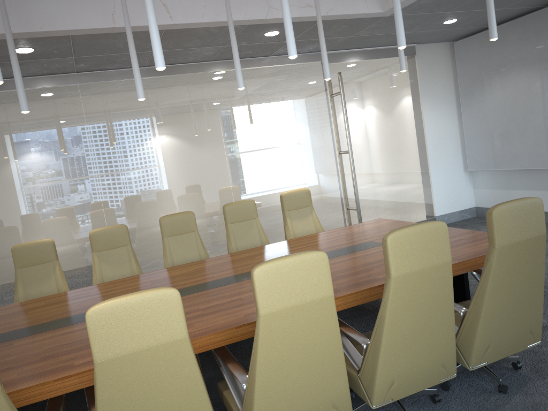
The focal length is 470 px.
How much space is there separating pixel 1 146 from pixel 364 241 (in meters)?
5.10

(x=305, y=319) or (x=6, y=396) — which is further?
(x=305, y=319)

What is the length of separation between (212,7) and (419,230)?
3.82 metres

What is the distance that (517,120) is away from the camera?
809 centimetres

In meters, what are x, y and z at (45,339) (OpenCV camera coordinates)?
(-1.63, 0.96, 3.38)

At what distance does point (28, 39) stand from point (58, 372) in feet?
12.2

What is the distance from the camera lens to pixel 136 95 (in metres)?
7.15

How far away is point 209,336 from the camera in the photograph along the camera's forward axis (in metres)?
2.97

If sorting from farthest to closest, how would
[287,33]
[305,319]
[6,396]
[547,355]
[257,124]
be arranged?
[257,124]
[547,355]
[287,33]
[305,319]
[6,396]

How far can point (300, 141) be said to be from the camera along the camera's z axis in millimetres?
8156

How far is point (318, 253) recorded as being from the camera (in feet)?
8.29

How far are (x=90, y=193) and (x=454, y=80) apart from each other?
7029 millimetres

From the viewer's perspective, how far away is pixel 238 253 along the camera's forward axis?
5.31m

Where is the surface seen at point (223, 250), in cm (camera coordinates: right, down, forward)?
(-83, 73, 776)

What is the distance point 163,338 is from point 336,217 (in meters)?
6.46

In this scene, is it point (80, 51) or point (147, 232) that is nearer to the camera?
point (80, 51)

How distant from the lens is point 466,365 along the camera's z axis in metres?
3.26

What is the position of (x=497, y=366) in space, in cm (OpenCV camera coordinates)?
(177, 128, 376)

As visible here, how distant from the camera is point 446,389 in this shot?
353cm

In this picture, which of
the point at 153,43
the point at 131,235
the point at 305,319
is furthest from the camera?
the point at 131,235

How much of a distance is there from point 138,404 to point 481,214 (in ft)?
28.6

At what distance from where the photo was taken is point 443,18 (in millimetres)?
7091

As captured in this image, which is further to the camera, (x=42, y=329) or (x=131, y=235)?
(x=131, y=235)
